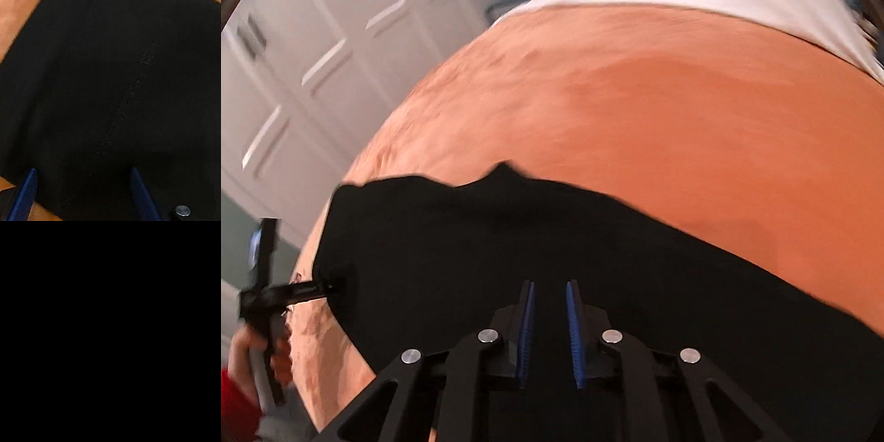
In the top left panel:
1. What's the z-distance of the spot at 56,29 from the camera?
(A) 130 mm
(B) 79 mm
A
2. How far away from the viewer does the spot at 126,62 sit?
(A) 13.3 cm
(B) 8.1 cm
A
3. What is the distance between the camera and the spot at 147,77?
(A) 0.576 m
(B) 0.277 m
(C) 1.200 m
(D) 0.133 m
D
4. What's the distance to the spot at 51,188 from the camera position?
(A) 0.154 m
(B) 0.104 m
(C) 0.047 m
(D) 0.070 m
B
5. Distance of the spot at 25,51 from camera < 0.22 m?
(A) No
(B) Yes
B
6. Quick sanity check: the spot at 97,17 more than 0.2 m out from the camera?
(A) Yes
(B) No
B
